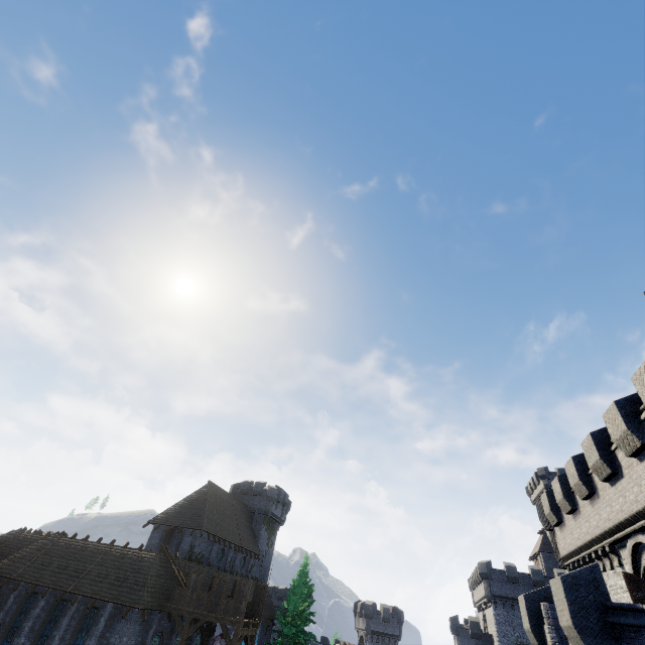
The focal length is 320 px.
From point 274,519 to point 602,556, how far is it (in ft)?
140

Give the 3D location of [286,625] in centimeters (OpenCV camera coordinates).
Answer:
(-432, 3656, 3894)

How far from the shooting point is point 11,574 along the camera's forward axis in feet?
84.6

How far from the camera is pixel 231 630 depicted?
32531 mm

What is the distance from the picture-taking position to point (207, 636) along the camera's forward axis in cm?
2427

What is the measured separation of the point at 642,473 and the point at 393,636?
5884cm

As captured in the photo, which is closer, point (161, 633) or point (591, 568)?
point (591, 568)

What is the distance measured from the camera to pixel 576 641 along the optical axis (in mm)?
9750

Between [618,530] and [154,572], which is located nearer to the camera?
[618,530]

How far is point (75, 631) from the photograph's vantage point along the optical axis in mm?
22312

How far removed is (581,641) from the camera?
948 cm

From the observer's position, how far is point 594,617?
31.7 feet

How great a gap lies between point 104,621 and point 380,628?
47544 millimetres

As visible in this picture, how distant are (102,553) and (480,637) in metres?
48.3

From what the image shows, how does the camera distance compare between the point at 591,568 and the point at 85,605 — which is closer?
the point at 591,568

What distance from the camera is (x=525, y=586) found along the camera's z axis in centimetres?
4209

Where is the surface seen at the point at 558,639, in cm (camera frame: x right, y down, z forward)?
(956, 1281, 1304)

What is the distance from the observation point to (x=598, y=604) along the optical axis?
386 inches

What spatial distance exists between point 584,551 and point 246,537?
124ft

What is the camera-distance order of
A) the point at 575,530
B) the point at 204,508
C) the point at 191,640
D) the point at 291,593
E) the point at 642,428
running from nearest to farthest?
the point at 642,428 → the point at 575,530 → the point at 191,640 → the point at 204,508 → the point at 291,593

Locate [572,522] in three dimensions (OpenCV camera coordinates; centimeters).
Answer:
(1469, 1174, 1892)

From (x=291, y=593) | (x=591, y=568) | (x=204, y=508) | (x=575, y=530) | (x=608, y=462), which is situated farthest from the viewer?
(x=291, y=593)

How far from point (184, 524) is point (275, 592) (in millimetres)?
44037
